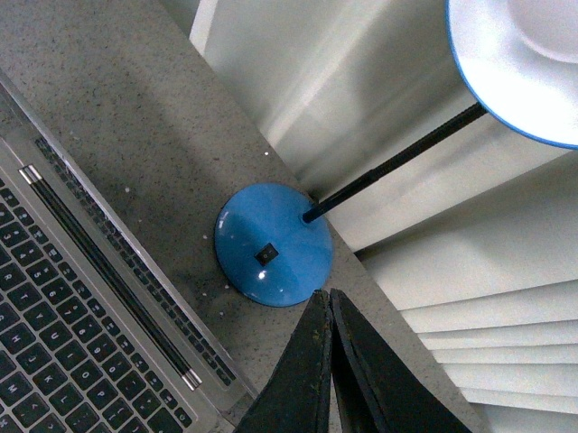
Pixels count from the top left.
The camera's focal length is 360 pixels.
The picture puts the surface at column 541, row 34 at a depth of five inches.
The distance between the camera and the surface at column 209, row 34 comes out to sixteen inches.
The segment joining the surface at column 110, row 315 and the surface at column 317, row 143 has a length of eleven inches.
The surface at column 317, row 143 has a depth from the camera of seventeen inches.
